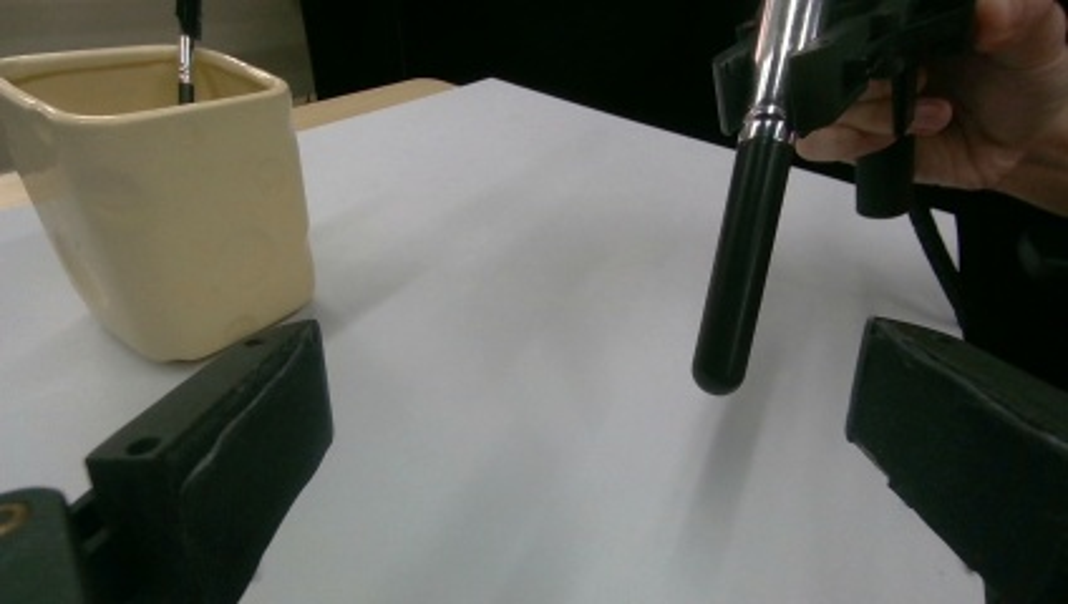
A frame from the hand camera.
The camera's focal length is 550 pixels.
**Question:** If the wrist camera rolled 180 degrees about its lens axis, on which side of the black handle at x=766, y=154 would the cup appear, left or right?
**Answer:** right

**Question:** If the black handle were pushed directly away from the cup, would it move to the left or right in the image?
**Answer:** right

